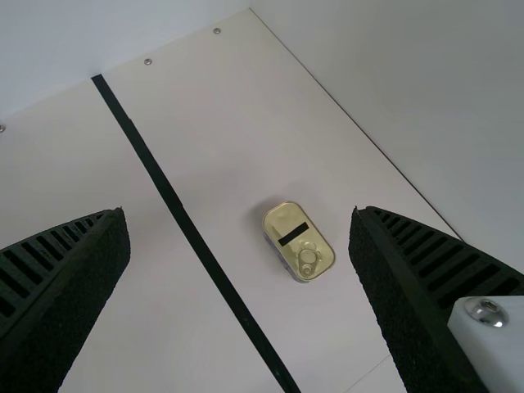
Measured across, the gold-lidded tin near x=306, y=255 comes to 0.058 metres.
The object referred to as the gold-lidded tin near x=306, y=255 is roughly 0.100 metres long.
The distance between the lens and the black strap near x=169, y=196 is 0.467 metres.
